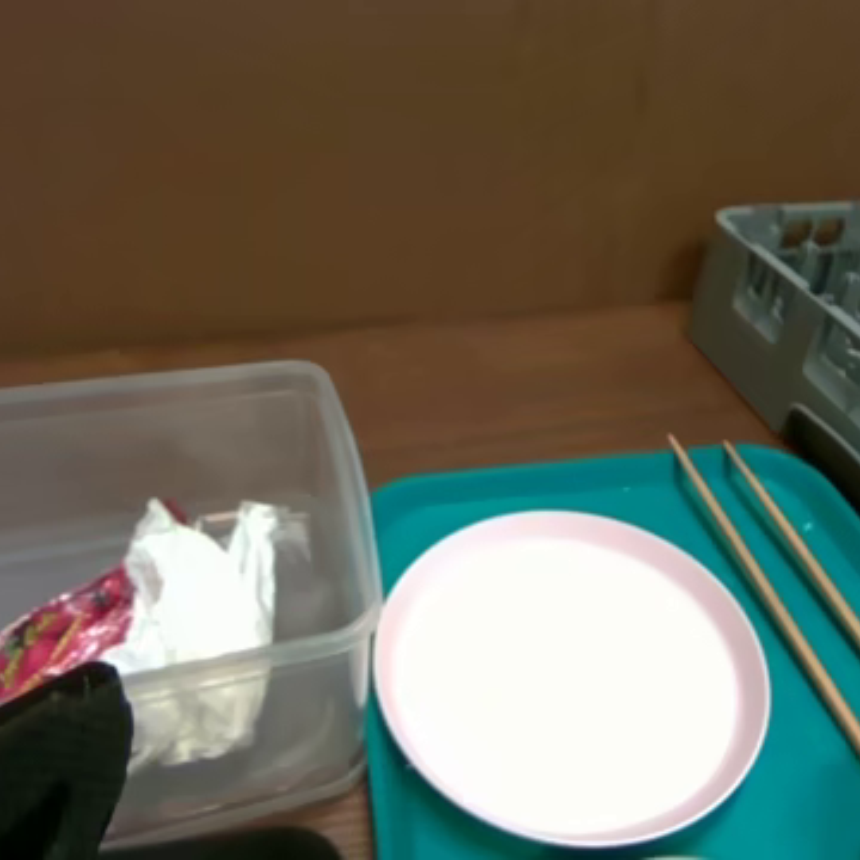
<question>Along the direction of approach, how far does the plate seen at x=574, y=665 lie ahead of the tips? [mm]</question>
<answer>220mm</answer>
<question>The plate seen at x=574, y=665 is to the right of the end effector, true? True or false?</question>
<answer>True</answer>
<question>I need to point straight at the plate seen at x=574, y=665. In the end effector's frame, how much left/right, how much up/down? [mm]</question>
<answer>35mm right, 197mm down</answer>
